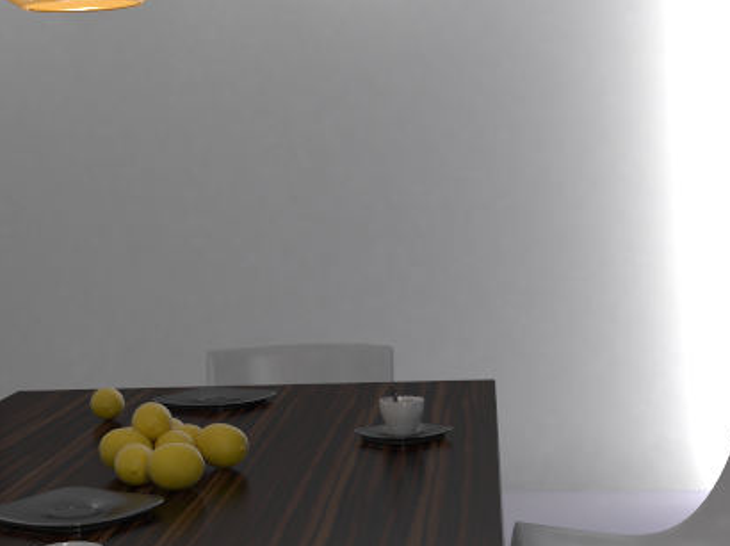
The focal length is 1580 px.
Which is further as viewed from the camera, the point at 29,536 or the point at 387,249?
the point at 387,249

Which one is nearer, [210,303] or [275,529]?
[275,529]

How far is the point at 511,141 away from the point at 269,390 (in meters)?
2.75

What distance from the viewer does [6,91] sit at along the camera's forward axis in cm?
612

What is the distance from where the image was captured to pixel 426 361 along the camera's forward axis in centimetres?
608

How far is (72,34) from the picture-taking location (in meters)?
6.08

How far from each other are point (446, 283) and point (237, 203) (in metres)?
0.85

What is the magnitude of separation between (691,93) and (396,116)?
3.53ft

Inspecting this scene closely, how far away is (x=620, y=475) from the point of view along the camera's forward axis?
6061mm

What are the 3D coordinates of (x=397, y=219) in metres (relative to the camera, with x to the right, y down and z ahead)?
(0.12, -0.20, 6.05)

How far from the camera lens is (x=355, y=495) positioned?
2421 mm

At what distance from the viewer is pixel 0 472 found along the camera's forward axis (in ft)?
8.83

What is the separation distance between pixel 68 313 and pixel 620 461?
2.20 metres

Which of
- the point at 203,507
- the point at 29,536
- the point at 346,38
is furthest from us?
the point at 346,38

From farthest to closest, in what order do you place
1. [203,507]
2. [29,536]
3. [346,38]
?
1. [346,38]
2. [203,507]
3. [29,536]

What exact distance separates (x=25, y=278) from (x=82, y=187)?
43 cm

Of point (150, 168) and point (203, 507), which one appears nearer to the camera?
point (203, 507)

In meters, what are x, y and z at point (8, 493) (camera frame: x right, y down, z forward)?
(-0.58, 0.36, 2.51)

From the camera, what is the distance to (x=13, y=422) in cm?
324

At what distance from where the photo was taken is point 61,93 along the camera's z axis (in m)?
6.10

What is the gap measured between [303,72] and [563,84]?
968 mm

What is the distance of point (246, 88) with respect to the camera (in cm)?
605

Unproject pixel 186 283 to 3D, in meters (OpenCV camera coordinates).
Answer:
(-0.70, 0.04, 6.12)
